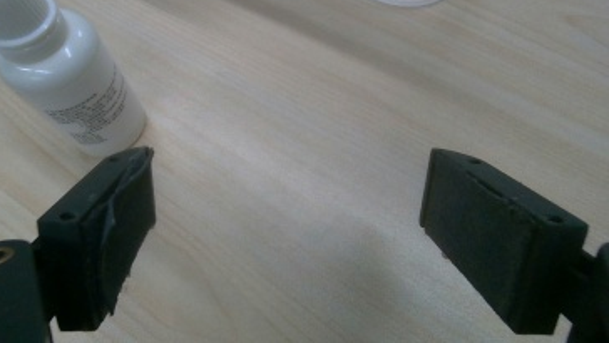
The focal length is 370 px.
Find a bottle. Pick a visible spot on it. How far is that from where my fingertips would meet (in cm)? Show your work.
Where the fingertips would meet: pixel (282, 163), depth ≈ 11.2 cm
Bottle: pixel (56, 66), depth ≈ 10.1 cm
Ahead = object depth - fingertip depth = 10.1 - 11.2 = -1.1 cm
Right of the fingertips ≈ -6.4 cm
Down from the fingertips ≈ -2.8 cm
Total distance = √(ahead² + right² + down²) = √((-1.1)² + (-6.4)² + (-2.8)²) = 7.1 cm
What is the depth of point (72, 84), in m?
0.106
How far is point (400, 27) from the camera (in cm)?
16.6
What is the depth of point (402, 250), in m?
0.124
